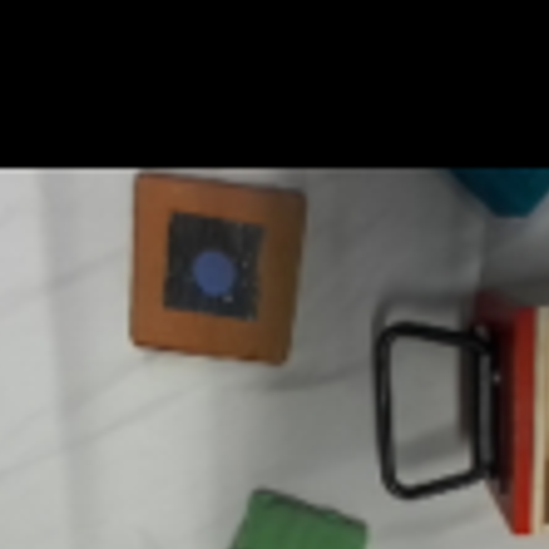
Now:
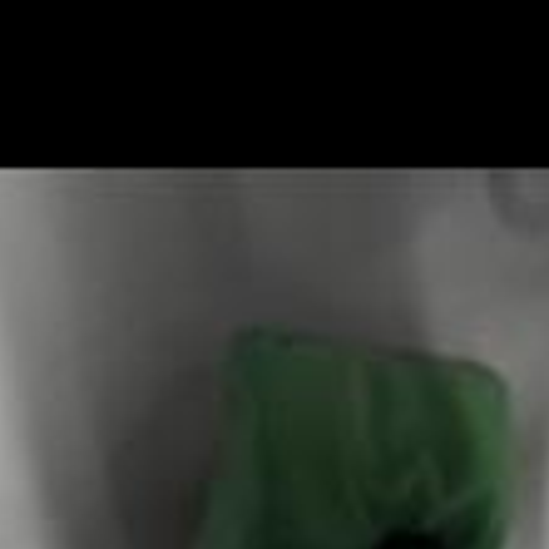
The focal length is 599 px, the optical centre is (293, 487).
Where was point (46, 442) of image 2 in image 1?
[169, 522]
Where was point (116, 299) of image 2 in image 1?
[207, 475]
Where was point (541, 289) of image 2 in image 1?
[388, 500]
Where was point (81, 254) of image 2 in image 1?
[196, 458]
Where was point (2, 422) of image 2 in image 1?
[153, 512]
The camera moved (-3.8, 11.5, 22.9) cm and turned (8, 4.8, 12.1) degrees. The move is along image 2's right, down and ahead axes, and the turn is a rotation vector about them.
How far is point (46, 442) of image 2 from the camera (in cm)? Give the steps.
In image 1: (169, 522)
Lens distortion: small
With the camera's turn undone = (169, 522) rotated by (-8, -4.8, -12.1) degrees = (132, 640)
Shift in y = 640 - 442 = 198 px
Pixels from centre = 640 - 487 = 153 px
Depth = (focal length * move down - pixels from centre * move ahead) / shift = (599 * 11.5 - 153 * 22.9) / 198 = (6888.5 - 3503.7) / 198 = 3384.8 / 198 = 17.1 cm
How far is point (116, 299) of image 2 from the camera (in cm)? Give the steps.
In image 1: (207, 475)
Lens distortion: small
With the camera's turn undone = (207, 475) rotated by (-8, -4.8, -12.1) degrees = (163, 583)
Shift in y = 583 - 299 = 284 px
Pixels from centre = 583 - 487 = 96 px
Depth = (focal length * move down - pixels from centre * move ahead) / shift = (599 * 11.5 - 96 * 22.9) / 284 = (6888.5 - 2198.4) / 284 = 4690.1 / 284 = 16.5 cm
